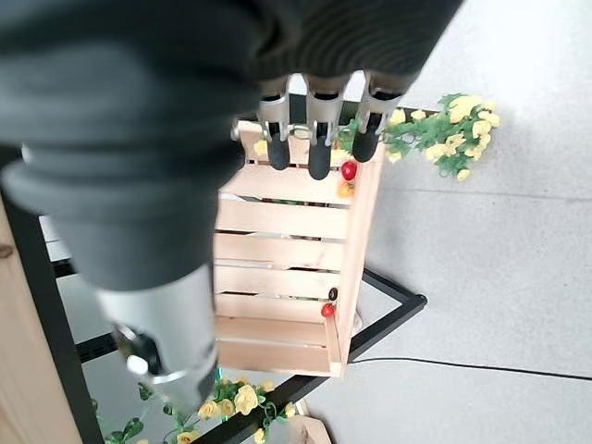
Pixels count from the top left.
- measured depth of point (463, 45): 66.2 cm
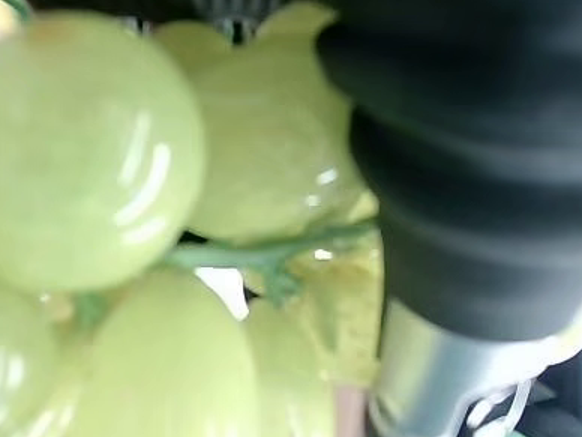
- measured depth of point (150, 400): 6.2 cm
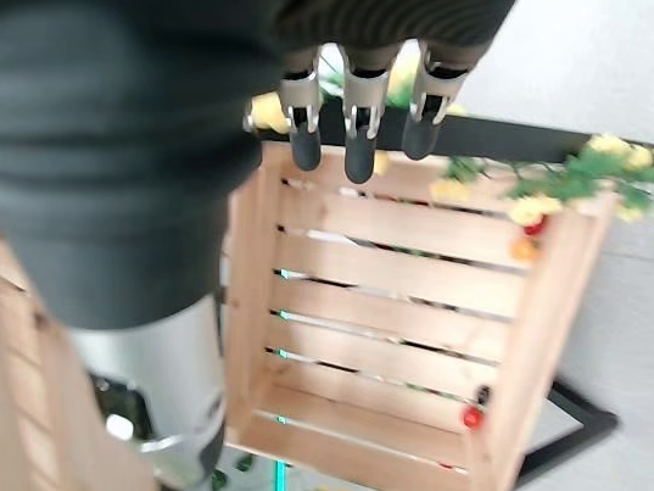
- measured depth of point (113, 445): 20.8 cm
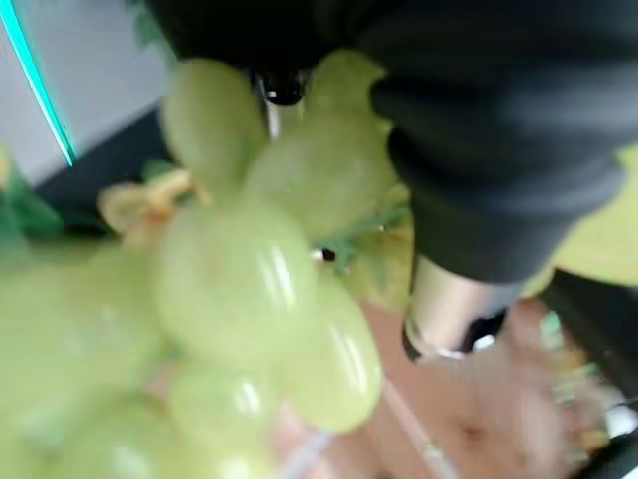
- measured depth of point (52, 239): 14.5 cm
